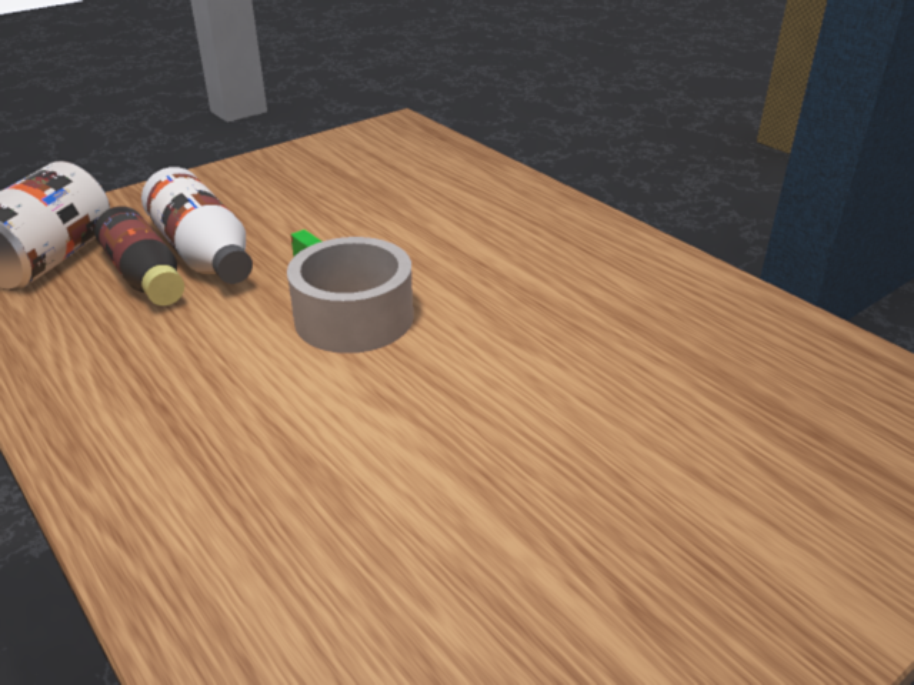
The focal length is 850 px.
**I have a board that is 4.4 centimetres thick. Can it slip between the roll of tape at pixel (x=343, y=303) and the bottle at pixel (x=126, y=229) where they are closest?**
Yes.

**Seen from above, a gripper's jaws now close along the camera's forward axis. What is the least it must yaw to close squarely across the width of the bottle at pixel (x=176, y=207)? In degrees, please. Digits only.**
56

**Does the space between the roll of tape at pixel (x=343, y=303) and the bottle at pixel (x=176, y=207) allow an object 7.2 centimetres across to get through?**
No.

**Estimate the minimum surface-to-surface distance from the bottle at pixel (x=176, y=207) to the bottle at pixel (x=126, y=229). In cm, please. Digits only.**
0.6

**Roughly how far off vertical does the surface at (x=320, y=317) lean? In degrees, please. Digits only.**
0

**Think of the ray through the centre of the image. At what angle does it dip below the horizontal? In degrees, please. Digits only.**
36

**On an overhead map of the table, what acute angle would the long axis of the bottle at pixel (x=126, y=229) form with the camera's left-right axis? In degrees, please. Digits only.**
55

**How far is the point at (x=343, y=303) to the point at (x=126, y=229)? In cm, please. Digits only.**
23.0

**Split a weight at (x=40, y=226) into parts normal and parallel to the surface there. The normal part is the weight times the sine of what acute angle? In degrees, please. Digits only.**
27

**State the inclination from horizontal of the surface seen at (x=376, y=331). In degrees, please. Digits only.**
90

